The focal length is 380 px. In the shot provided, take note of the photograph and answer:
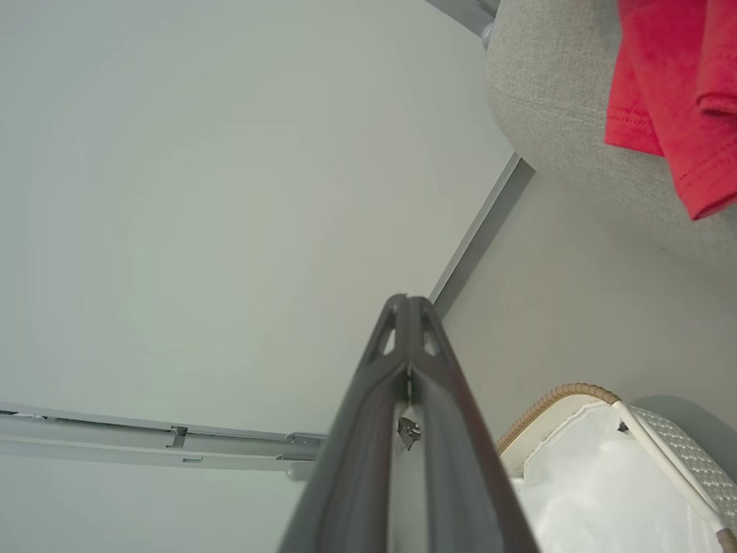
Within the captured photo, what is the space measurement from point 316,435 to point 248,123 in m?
0.757

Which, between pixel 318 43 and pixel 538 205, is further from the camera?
pixel 538 205

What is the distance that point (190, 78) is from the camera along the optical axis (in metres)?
0.530

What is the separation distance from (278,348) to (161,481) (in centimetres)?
32.0

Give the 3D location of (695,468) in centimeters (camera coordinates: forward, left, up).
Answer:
(28.4, -27.0, -15.9)

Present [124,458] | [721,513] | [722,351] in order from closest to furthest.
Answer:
[721,513] < [722,351] < [124,458]

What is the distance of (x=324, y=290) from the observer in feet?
2.478

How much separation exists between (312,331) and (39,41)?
1.984ft

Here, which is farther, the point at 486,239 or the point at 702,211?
the point at 486,239

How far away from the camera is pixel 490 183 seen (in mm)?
689

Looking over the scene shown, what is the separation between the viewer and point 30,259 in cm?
61.7

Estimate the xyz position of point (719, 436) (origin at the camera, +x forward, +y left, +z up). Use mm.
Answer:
(351, -360, -165)

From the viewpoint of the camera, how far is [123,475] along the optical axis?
72.2 centimetres

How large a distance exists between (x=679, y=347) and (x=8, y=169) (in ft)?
2.991

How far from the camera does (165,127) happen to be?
55.7cm

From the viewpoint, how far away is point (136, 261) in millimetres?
654

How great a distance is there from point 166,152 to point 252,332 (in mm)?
366

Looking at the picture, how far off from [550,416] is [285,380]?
23.95 inches

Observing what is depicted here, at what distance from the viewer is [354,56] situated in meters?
0.549

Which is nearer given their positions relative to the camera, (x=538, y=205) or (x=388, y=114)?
(x=388, y=114)

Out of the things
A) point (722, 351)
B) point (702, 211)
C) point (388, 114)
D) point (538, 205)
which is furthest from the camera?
point (538, 205)

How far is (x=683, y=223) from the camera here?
183mm

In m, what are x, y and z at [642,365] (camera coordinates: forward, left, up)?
(0.441, -0.341, -0.112)
